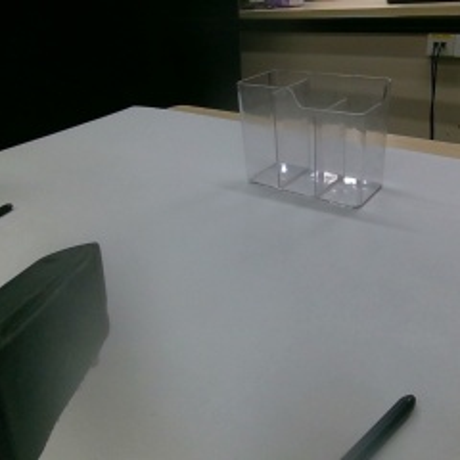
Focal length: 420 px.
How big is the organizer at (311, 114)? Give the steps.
Real span ≈ 13.2 cm
Opposite edges: (242, 132), (384, 143)
Span in pixels = √((384 − 242)² + (143 − 132)²) = 142 px
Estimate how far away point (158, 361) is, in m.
0.236
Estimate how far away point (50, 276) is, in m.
0.072
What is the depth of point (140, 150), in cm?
53.6
